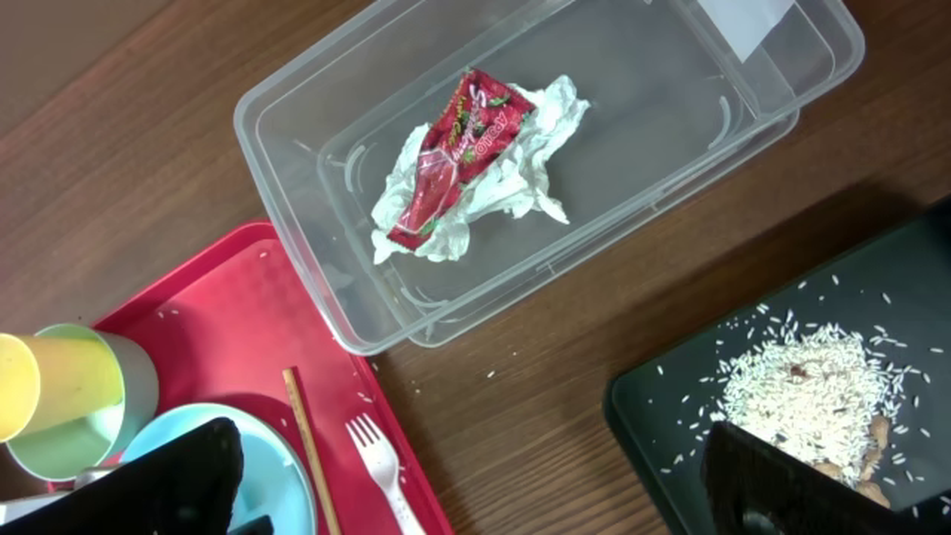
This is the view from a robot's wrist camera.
**How big is the gap between the gripper tips and the white fork? Answer in m. Return JSON.**
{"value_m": 0.293}

**For a straight-on approach to the light blue plate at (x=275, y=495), what lateral and vertical repositioning does the gripper need first? Answer in m. Return JSON. Positive means left and down.**
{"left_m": 0.154, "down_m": 0.247}

**How far should I advance the hand so its fingertips are level with the light blue plate? Answer in m. Return JSON.**
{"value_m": 0.193}

